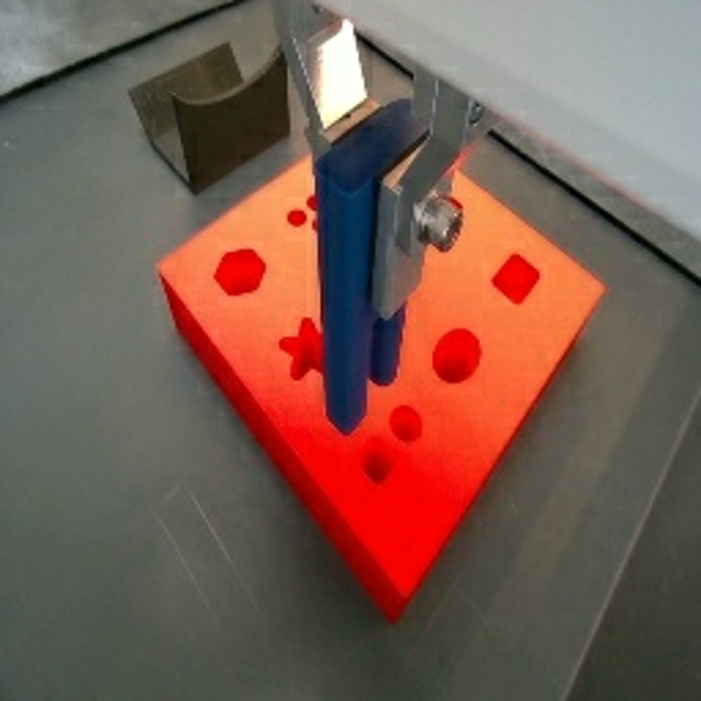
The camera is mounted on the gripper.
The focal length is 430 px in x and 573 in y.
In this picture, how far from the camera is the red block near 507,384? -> Maybe 26.6 cm.
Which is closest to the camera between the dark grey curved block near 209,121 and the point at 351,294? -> the point at 351,294
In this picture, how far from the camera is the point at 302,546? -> I'd say 26.5 cm.
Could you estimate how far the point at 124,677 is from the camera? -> Estimated at 22.9 cm.
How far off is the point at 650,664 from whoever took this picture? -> 20.9 cm.
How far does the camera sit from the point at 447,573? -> The point at 447,573 sits about 26.1 cm away.
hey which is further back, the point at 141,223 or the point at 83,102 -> The point at 83,102 is further.
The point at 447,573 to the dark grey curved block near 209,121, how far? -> I'd say 33.8 cm.
